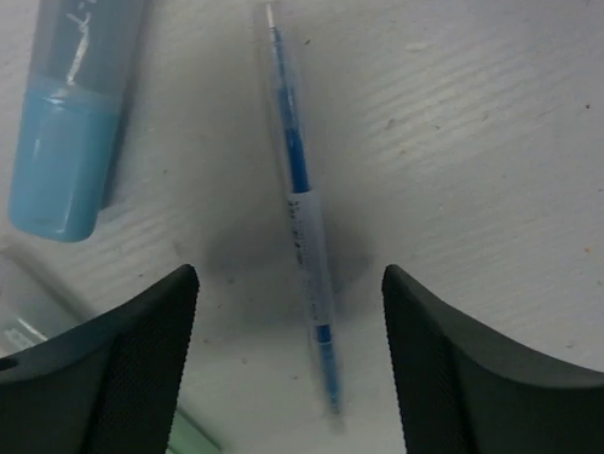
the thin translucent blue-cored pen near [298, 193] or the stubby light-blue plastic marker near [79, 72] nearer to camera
the stubby light-blue plastic marker
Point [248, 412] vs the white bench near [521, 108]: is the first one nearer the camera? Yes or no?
no
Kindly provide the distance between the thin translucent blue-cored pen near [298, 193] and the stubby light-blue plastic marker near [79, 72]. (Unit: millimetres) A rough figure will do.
approximately 69 millimetres
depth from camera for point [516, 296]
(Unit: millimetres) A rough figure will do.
approximately 168 millimetres
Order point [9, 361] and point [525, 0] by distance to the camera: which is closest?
point [9, 361]
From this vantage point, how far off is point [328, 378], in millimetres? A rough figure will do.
approximately 180 millimetres
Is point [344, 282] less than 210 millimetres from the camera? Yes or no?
yes
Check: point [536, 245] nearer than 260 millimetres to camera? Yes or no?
yes
